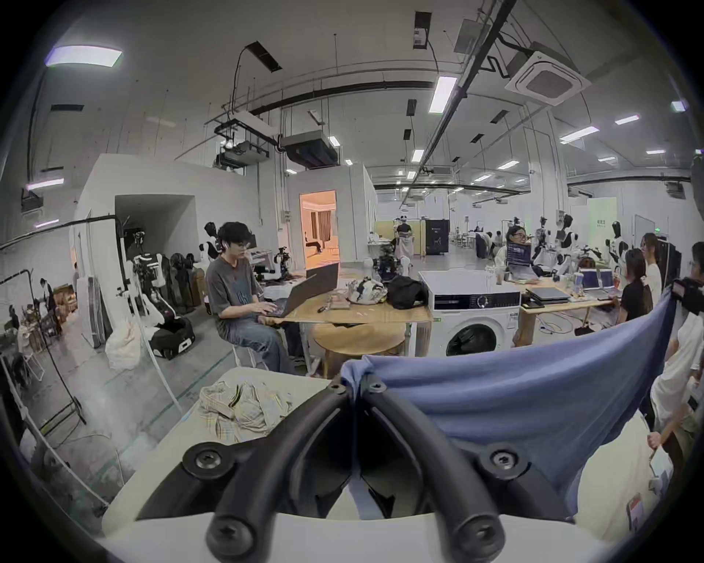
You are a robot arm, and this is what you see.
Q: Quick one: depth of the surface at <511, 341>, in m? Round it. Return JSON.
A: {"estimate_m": 1.07}
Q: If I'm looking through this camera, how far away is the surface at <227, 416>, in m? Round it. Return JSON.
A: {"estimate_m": 0.54}
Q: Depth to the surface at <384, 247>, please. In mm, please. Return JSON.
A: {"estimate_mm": 5723}
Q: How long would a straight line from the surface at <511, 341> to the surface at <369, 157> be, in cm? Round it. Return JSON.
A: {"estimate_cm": 778}
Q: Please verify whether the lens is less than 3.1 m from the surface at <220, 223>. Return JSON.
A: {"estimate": false}
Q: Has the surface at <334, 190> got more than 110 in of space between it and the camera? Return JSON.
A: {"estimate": true}
